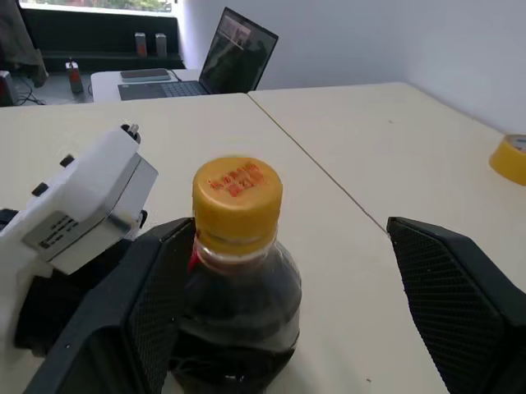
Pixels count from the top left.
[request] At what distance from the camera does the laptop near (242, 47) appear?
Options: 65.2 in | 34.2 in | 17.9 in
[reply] 34.2 in
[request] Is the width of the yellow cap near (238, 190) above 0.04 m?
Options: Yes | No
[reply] No
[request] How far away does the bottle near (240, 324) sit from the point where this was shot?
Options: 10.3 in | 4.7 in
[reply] 4.7 in
